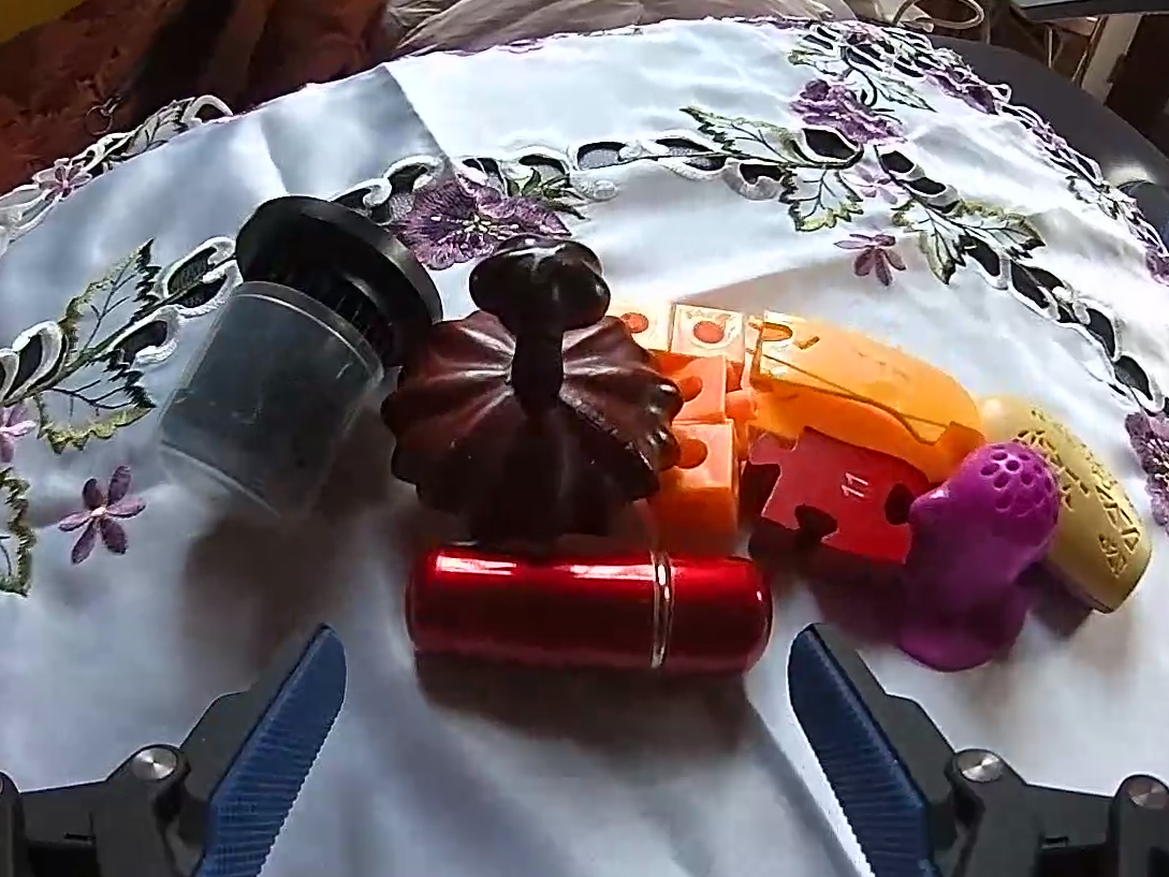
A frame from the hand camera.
Numbering the items starting from the image's right edge, which gets number 1, the red metal cylinder @ column 666, row 613 or the yellow carved shell?
the yellow carved shell
Trimming the image from the top edge downward, which of the yellow carved shell or the grey filter cup stays visible longer?
the yellow carved shell
Were the yellow carved shell and the grey filter cup swapped, would the camera then see the grey filter cup to the left or right of the yellow carved shell?
right
If the image is read out row by row starting from the top, is the yellow carved shell reached after the grey filter cup?
yes
Is the red metal cylinder @ column 666, row 613's pixel column index in the image higher than the grey filter cup's?
yes
